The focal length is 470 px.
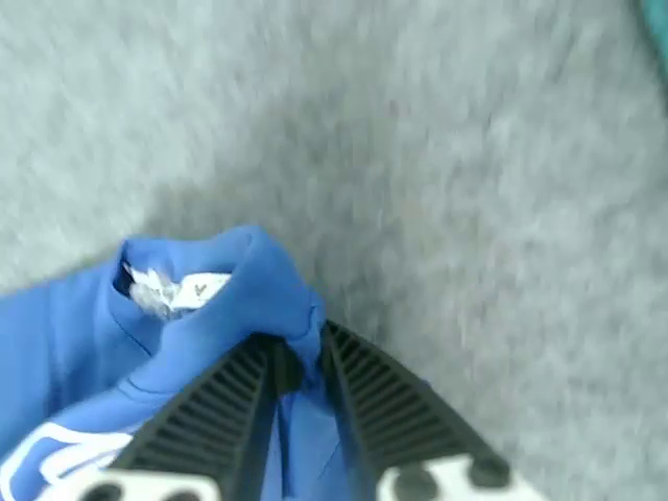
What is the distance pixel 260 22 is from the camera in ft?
0.60

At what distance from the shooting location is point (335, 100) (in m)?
0.19

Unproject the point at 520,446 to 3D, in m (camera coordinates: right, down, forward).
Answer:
(0.084, 0.086, 0.204)

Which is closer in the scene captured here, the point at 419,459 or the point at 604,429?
the point at 419,459

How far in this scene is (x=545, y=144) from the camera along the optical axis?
7.31 inches

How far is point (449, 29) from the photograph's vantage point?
0.18 metres

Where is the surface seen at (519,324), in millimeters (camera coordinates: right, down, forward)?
(81, 32, 197)

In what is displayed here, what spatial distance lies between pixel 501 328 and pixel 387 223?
6.5cm

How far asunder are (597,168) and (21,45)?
0.762ft

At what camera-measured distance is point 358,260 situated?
0.643ft

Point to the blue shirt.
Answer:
[64, 344]

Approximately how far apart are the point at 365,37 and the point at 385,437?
149 millimetres

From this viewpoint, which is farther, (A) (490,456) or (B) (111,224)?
(B) (111,224)

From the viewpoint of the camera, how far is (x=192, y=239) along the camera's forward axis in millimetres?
198

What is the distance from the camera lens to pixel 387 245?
0.638 feet

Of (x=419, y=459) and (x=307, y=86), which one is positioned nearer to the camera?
(x=419, y=459)

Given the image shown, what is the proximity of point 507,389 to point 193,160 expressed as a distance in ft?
0.53

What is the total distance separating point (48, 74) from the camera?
7.48 inches
